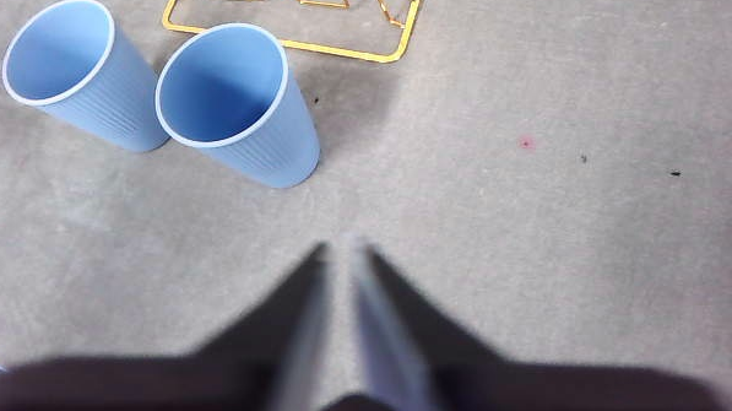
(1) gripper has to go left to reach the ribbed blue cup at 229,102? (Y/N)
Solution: Y.
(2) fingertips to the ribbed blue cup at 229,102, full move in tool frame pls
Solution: Left by 8.5 cm, then down by 4.1 cm, then forward by 27.4 cm.
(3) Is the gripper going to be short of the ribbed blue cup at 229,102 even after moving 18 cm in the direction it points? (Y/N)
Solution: Y.
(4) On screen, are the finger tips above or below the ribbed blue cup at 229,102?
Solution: Below.
